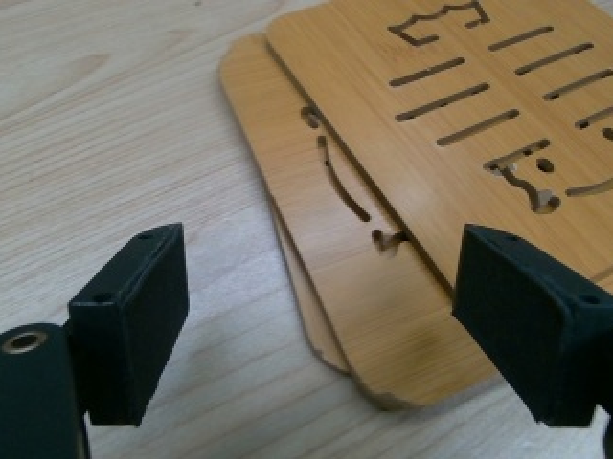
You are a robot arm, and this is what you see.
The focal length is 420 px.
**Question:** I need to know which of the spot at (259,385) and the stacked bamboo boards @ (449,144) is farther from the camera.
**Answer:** The stacked bamboo boards @ (449,144)

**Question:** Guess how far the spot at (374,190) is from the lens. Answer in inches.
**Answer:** About 5.2 in

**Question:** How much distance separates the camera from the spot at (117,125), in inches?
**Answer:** About 5.7 in

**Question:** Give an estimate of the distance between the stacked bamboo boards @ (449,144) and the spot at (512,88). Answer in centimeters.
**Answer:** About 4.0 cm

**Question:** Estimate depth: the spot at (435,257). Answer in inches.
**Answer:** About 4.8 in

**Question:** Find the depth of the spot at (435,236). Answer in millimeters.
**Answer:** About 125 mm

